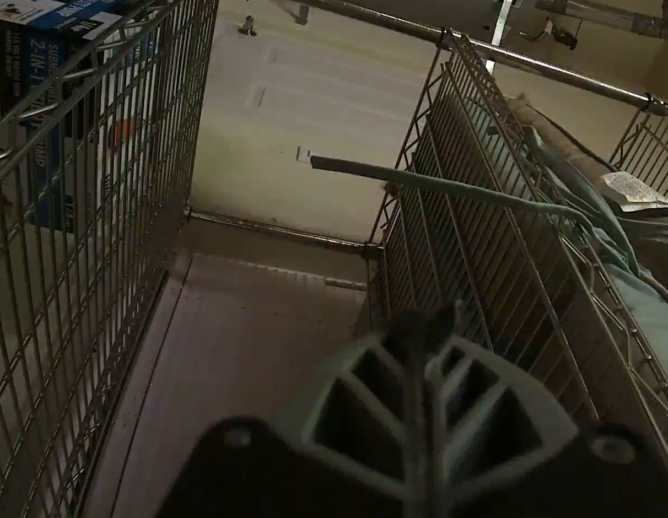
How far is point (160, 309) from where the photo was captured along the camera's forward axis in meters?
1.027

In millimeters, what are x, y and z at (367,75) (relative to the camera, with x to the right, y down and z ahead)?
(112, -688, 1962)

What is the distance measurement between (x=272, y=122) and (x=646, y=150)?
3.213 ft

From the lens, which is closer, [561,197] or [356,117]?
[561,197]

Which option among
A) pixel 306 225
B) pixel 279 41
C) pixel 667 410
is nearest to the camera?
pixel 667 410

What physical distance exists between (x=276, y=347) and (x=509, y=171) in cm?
63.6

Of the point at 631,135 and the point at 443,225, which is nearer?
the point at 443,225

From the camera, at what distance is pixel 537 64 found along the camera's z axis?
765 mm

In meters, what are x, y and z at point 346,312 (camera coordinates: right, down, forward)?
(0.023, 0.111, 1.111)

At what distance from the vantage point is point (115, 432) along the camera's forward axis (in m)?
0.830

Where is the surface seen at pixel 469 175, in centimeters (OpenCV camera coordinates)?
(15.6, -9.6, 60.7)

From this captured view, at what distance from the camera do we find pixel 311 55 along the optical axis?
1968 mm

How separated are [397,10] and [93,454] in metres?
2.174

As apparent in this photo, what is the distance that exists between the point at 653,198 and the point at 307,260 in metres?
0.801

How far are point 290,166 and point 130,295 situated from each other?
59.5cm

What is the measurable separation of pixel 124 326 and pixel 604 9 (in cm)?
256.3

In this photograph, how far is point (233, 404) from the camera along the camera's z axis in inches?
35.65

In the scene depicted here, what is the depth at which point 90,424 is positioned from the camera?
0.750 meters

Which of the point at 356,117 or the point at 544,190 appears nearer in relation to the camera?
the point at 544,190

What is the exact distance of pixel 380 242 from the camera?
1008 mm

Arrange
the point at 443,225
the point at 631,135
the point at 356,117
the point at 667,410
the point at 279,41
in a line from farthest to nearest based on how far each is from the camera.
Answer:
the point at 279,41
the point at 356,117
the point at 631,135
the point at 443,225
the point at 667,410

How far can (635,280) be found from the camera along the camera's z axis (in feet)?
1.209

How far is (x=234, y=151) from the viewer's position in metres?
1.300
